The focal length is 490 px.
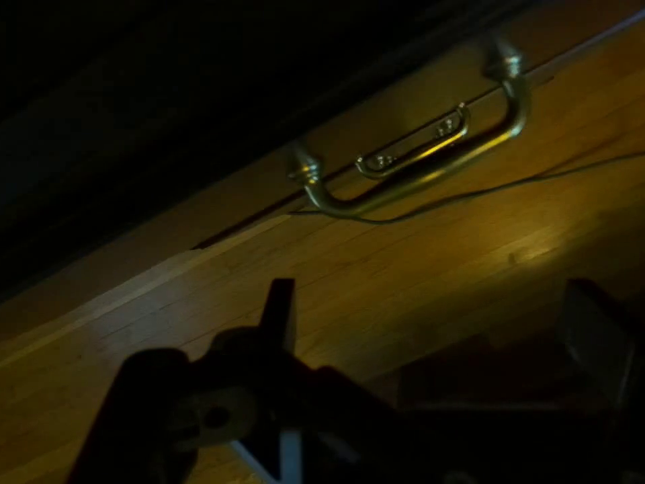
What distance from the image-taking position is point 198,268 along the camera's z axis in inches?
53.47

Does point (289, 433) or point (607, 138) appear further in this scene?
point (607, 138)

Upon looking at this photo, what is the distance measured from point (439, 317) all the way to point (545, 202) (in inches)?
15.04

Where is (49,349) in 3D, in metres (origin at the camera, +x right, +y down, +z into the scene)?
(-0.815, 0.321, 1.489)

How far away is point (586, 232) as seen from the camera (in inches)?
45.82

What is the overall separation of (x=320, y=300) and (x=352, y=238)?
0.620 feet

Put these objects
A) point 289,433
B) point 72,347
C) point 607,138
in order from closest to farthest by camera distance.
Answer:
1. point 289,433
2. point 607,138
3. point 72,347

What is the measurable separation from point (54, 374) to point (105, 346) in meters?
0.204

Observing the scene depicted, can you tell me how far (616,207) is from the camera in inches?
45.07

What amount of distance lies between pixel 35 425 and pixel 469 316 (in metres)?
1.347

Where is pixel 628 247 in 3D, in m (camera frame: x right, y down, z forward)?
(0.723, 0.012, 1.151)

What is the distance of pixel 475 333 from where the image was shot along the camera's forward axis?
124.3 centimetres

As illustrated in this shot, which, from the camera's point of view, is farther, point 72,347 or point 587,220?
point 72,347

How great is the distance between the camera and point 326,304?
130.8cm

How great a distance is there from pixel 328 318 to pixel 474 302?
37.8 cm

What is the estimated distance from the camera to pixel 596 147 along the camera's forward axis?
1136 mm

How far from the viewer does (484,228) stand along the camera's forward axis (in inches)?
47.38

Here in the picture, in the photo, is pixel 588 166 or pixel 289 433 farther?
pixel 588 166

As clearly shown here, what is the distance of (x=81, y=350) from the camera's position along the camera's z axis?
146.8 centimetres

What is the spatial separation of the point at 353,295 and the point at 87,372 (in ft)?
2.752

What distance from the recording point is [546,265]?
119.0 centimetres

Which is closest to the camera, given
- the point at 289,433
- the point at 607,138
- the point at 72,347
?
the point at 289,433

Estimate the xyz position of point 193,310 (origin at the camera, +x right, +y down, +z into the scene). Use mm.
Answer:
(-360, 190, 1380)
